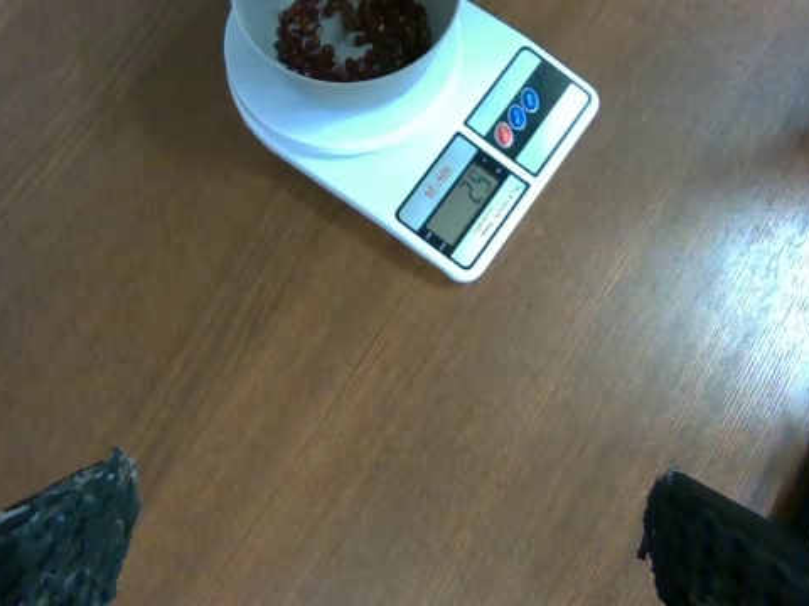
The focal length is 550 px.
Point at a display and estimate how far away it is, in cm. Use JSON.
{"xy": [472, 192], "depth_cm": 33.0}
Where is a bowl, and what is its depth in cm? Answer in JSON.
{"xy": [383, 90], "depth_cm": 29.2}
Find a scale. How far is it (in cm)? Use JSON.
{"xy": [442, 159], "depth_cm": 33.0}
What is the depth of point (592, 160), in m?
0.35
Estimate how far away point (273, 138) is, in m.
0.33
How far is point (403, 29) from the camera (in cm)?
31.2
